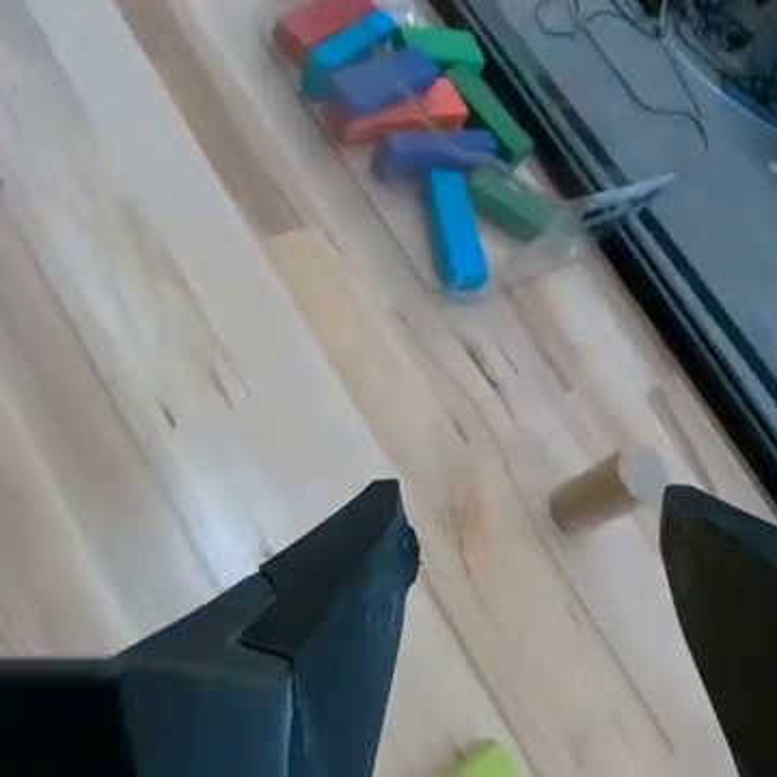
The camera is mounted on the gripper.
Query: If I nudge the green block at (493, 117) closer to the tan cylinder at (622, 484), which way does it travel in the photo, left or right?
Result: right
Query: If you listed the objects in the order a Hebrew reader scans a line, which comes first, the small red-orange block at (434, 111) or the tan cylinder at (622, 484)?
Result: the tan cylinder
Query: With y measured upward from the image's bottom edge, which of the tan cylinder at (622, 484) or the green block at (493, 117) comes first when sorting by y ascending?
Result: the tan cylinder
